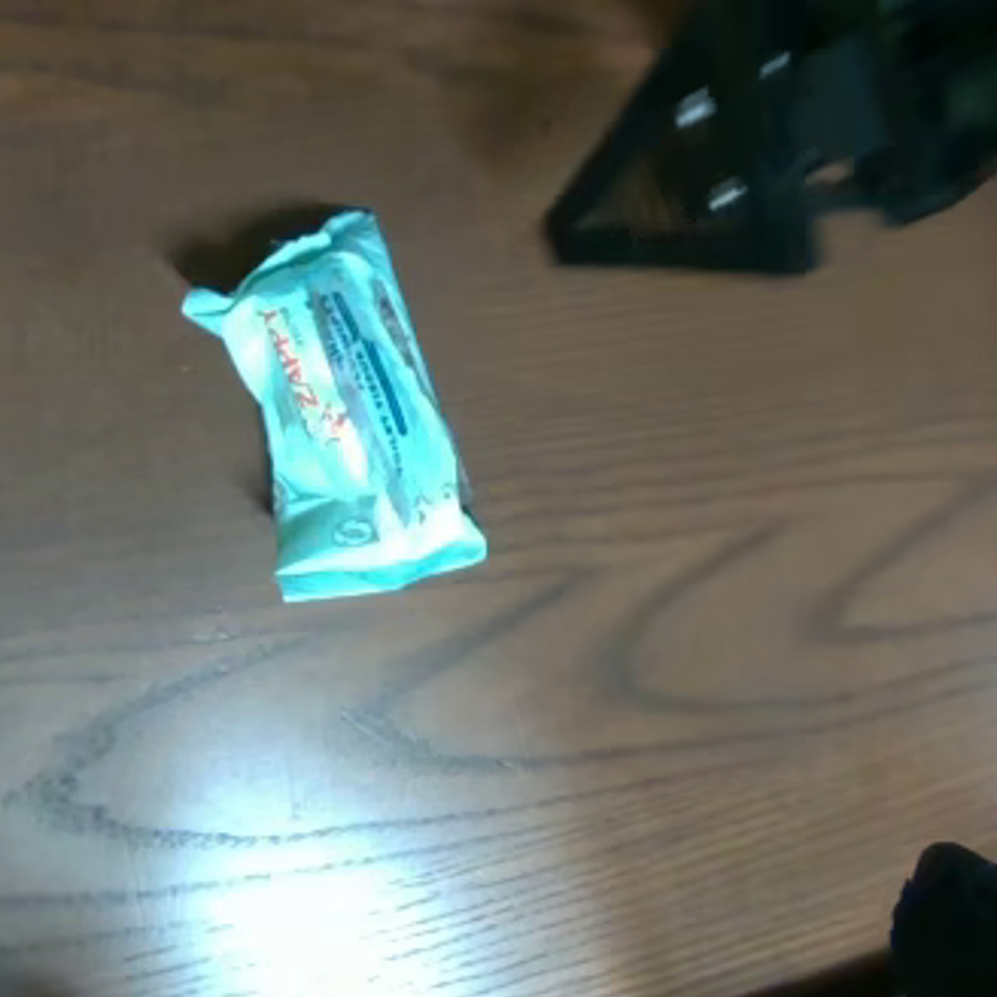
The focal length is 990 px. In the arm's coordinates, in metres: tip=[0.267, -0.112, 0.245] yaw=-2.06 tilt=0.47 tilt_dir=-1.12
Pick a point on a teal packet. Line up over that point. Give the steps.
Teal packet: at (311, 323)
Where the gripper would land: (211, 587)
Gap right in the image ≈ 0.027 m
Gap up in the image ≈ 0.085 m
Image right, in the arm's axes = (cos(yaw), sin(yaw)) = (cos(-2.06), sin(-2.06)) = (-0.470, -0.883)
Image up, in the arm's axes = (-sin(yaw), cos(yaw)) = (0.883, -0.470)
Move = gap right · image right + gap up · image up = 0.027 · (-0.470, -0.883) + 0.085 · (0.883, -0.470) = (0.062, -0.064) m
New position = tip + move = (0.267, -0.112) + (0.062, -0.064) = (0.329, -0.176) m
Distance to move = √(0.062² + (-0.064)²) = 0.089 m
Lined up before moving (within 0.02 m)? 0.089 ≥ 0.02, so no
